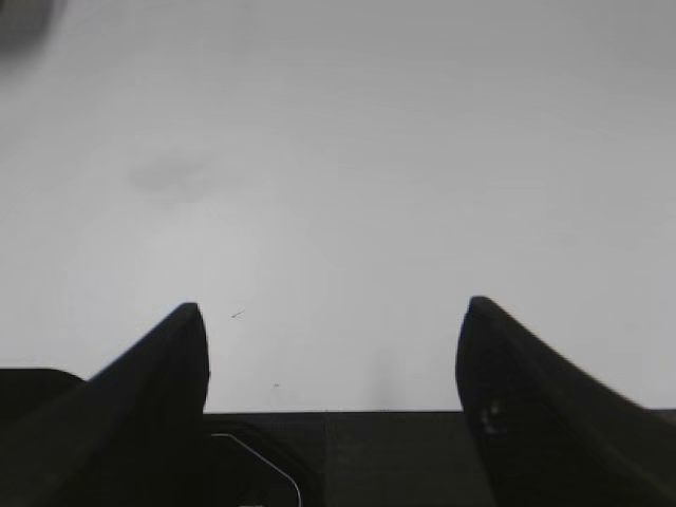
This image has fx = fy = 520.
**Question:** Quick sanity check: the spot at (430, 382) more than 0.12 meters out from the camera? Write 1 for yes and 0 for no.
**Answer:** 1

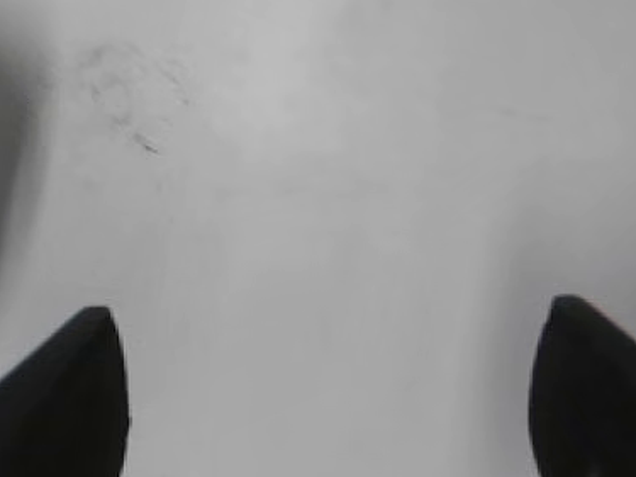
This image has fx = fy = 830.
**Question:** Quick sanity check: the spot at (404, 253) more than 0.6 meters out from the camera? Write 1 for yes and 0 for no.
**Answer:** 0

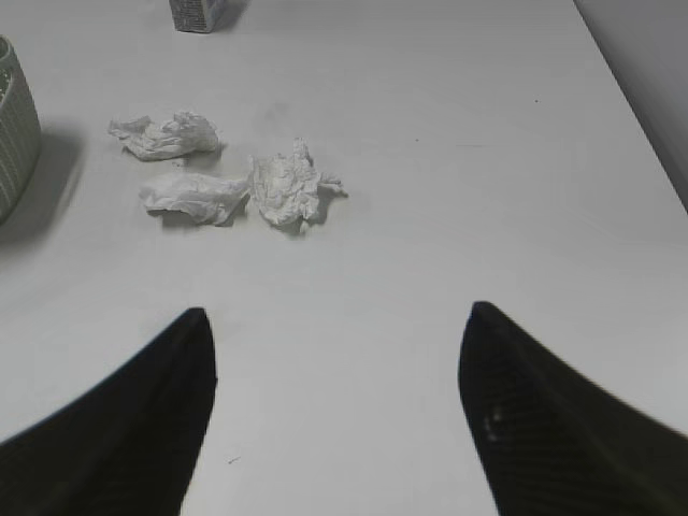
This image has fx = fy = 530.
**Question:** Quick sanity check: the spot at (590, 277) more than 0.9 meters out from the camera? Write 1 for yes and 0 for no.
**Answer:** 0

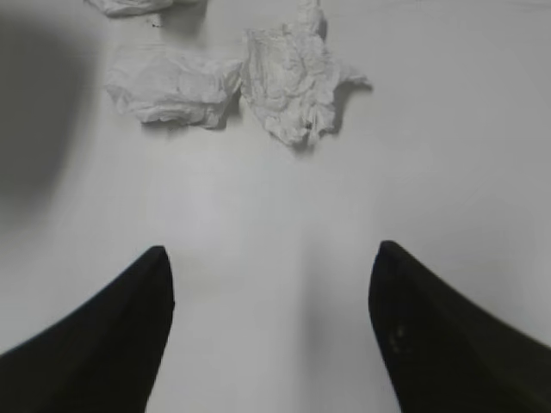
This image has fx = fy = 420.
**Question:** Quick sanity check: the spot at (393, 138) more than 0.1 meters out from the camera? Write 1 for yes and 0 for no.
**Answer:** 1

